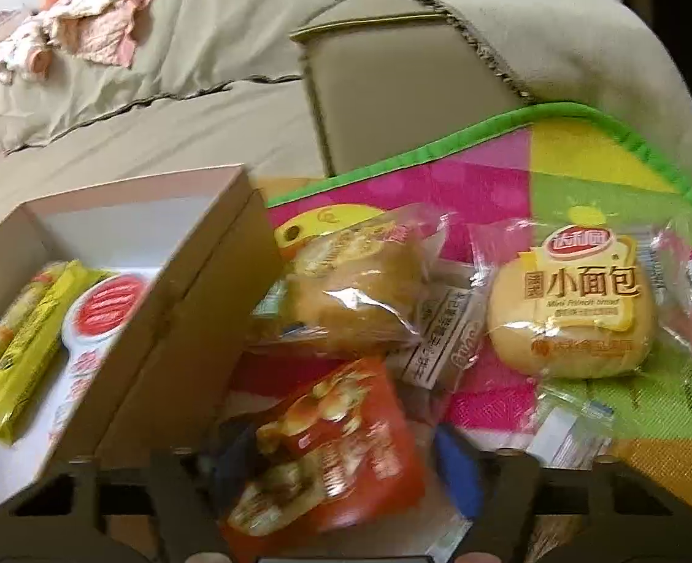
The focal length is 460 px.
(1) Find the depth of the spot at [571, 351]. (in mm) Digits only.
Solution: 150
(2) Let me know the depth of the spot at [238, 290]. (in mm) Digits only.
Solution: 203
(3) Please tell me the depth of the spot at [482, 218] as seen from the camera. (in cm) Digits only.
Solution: 25.9
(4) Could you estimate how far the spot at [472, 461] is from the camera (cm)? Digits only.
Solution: 9.2
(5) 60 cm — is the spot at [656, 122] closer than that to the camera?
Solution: yes
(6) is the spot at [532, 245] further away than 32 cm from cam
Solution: no
